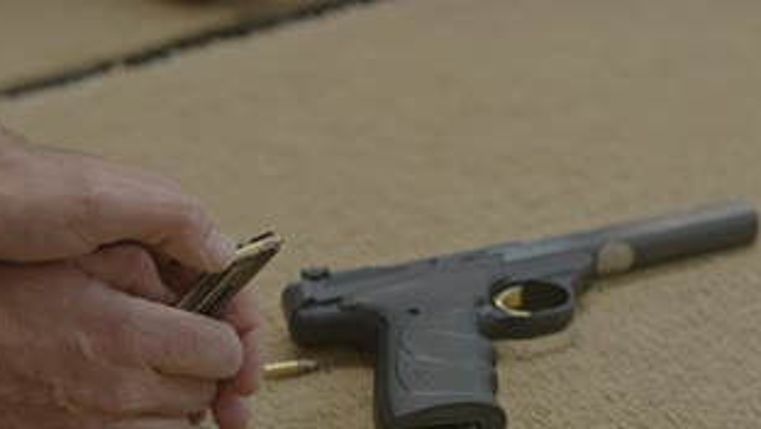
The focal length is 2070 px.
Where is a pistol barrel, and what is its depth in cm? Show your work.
Location: (684, 235)
Opposite edges: (598, 254), (757, 218)
Span in the image = √((757 − 598)² + (254 − 218)²) = 163 px
Actual span ≈ 8.0 cm
Depth = focal length × actual span ÷ span in the image = 2070 × 8.0 ÷ 163 = 101.6 cm
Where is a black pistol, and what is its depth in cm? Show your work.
Location: (479, 310)
Opposite edges: (303, 344), (752, 208)
Span in the image = √((752 − 303)² + (344 − 208)²) = 469 px
Actual span ≈ 21.1 cm
Depth = focal length × actual span ÷ span in the image = 2070 × 21.1 ÷ 469 = 93.1 cm
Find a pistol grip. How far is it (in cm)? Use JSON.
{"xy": [435, 386], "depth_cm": 86.2}
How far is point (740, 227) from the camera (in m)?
1.028
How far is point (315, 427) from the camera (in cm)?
89.9
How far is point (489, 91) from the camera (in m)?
1.266
